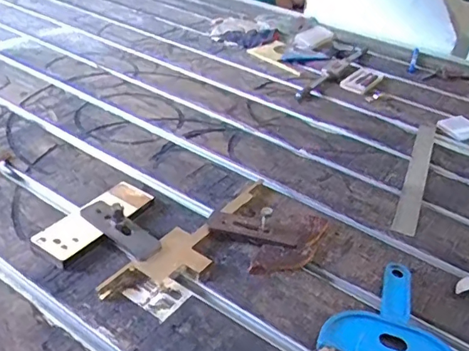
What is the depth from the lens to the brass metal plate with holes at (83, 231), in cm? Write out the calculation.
Edge pixels: (45, 252), (137, 187)
Real size parallel to the image plane ≈ 12.0 cm
Size in pixels = √((137 − 45)² + (252 − 187)²) = 113 px
Focal length ≈ 480 px
Depth = focal length × real size ÷ size in pixels = 480 × 12.0 ÷ 113 = 51.0 cm
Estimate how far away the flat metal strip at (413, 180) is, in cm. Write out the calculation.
Edge pixels: (432, 126), (402, 234)
Real size parallel to the image plane ≈ 15.8 cm
Size in pixels = √((432 − 402)² + (234 − 126)²) = 112 px
Depth = focal length × real size ÷ size in pixels = 480 × 15.8 ÷ 112 = 67.7 cm
